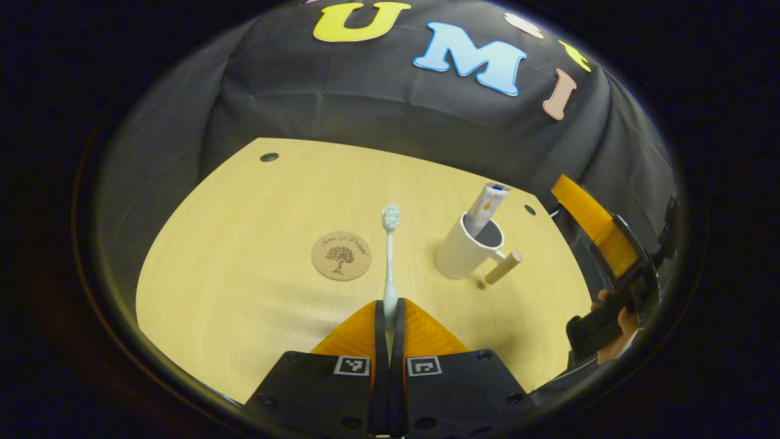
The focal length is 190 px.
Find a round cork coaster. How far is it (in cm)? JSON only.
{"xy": [339, 250], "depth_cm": 33.7}
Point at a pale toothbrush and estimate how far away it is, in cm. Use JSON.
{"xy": [391, 214], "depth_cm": 15.1}
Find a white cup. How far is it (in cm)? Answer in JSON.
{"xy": [461, 252], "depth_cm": 29.8}
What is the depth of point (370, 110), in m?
0.63
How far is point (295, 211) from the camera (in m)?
0.38
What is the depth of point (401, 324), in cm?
10.6
